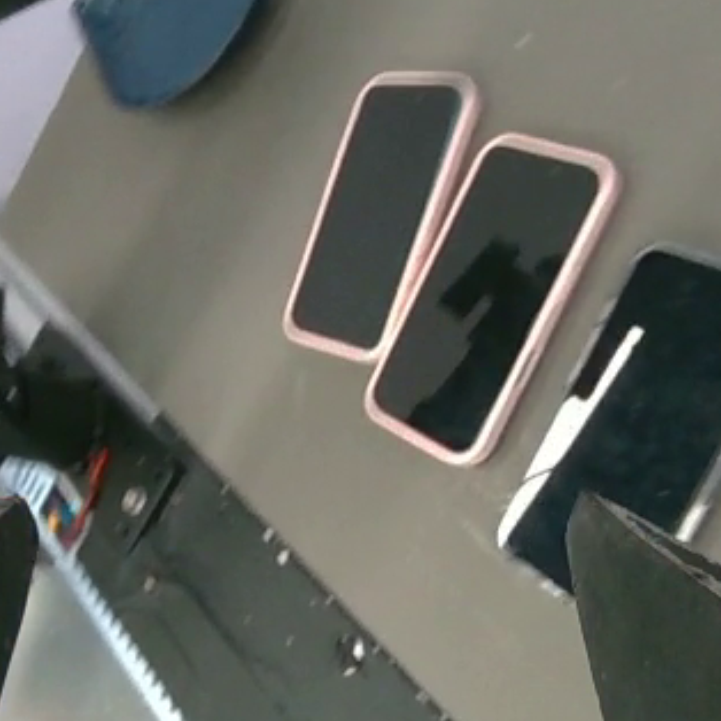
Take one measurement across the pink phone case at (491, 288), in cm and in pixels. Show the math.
True size ≈ 15.5 cm
Edge pixels: (415, 444), (562, 145)
Apparent size = √((562 - 415)² + (444 - 145)²) = 333 px
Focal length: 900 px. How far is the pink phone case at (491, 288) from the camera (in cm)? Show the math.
Distance from the camera = focal length · true size / apparent size = 900 · 15.5 / 333 = 41.9 cm
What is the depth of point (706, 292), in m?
0.361
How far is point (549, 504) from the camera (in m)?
0.385
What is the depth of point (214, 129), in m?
0.596
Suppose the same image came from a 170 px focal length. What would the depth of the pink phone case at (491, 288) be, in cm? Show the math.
Distance from the camera = focal length · true size / apparent size = 170 · 15.5 / 333 = 7.9 cm
